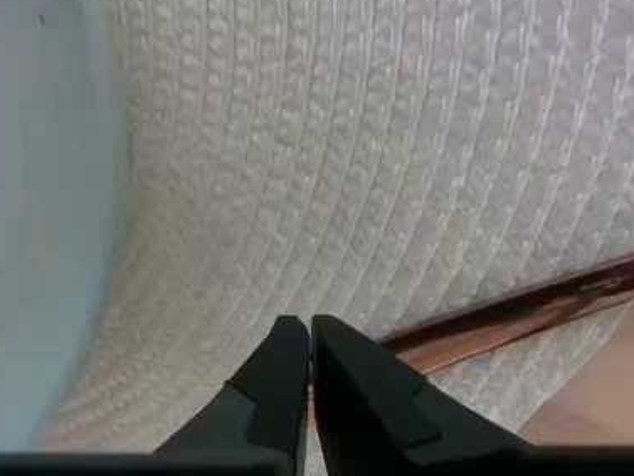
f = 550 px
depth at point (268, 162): 11.2 cm.
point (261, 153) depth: 11.2 cm.
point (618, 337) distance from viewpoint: 11.5 cm.
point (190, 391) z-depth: 12.9 cm.
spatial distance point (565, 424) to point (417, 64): 8.2 cm.
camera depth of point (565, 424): 12.1 cm.
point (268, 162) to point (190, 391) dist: 5.9 cm.
